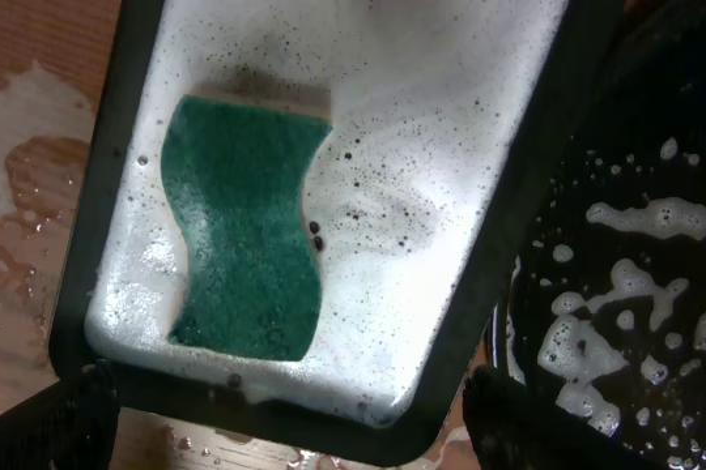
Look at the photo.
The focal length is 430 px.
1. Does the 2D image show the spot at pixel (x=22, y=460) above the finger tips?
no
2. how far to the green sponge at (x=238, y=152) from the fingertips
4.4 in
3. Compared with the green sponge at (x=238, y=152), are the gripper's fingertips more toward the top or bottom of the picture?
bottom
